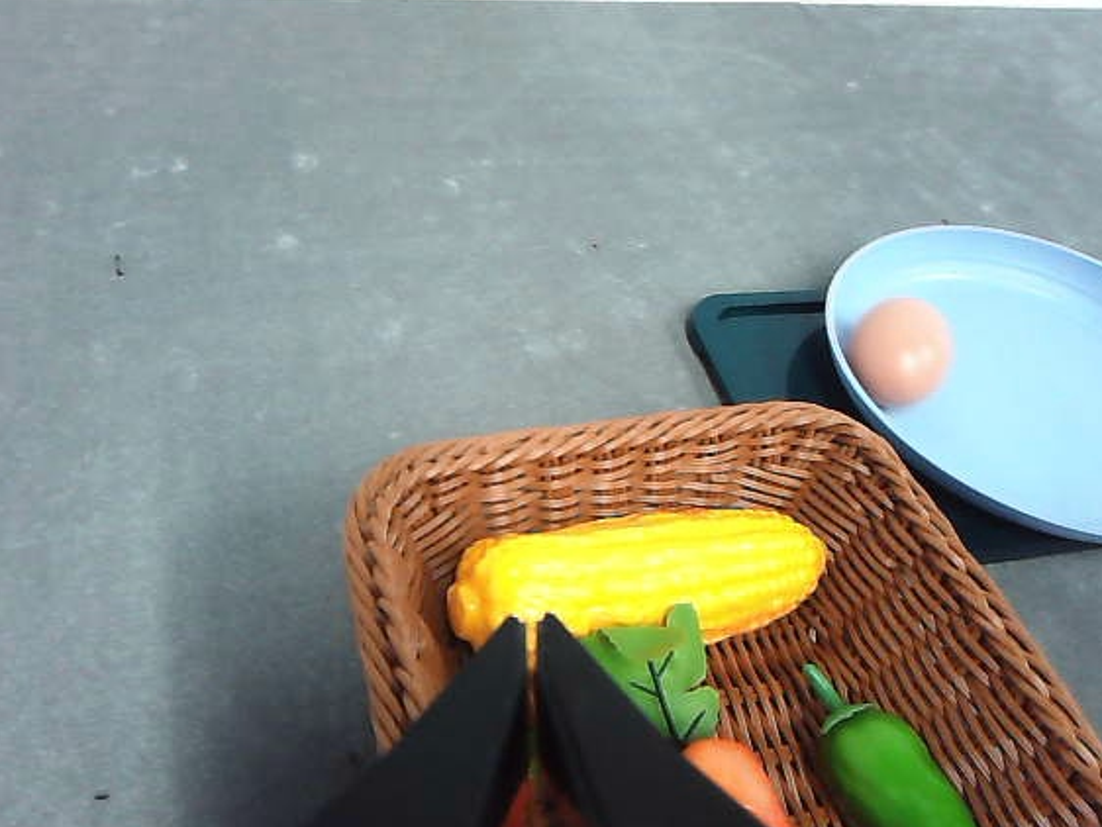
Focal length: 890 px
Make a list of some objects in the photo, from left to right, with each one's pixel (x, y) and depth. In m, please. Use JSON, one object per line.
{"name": "yellow toy corn", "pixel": [742, 571], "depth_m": 0.292}
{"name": "dark green tray", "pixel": [755, 345], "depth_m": 0.448}
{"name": "orange ball", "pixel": [901, 351], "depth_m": 0.410}

